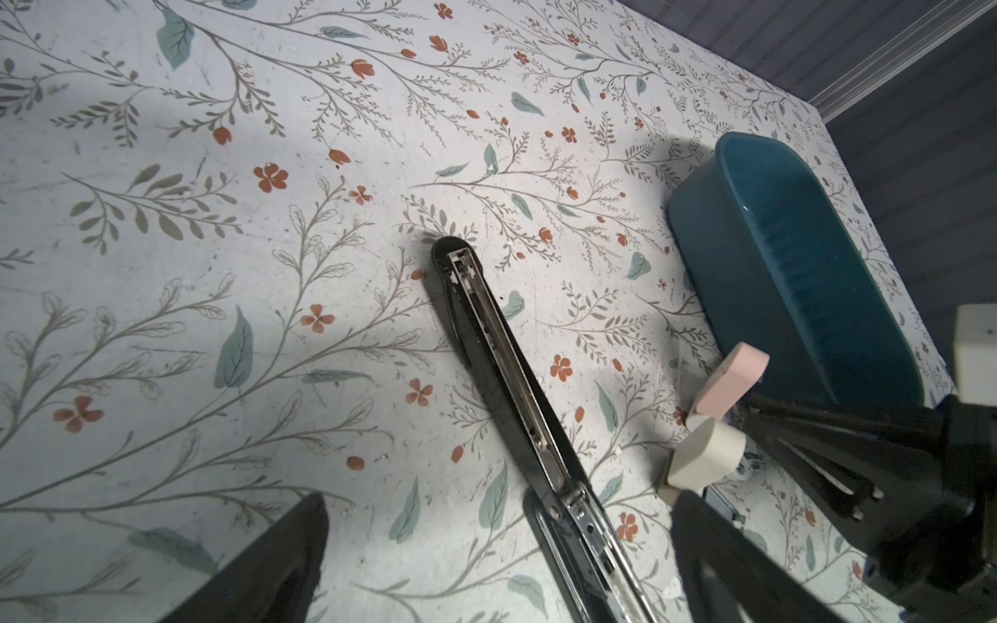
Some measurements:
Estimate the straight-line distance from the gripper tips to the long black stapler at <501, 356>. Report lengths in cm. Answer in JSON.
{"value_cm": 9.3}

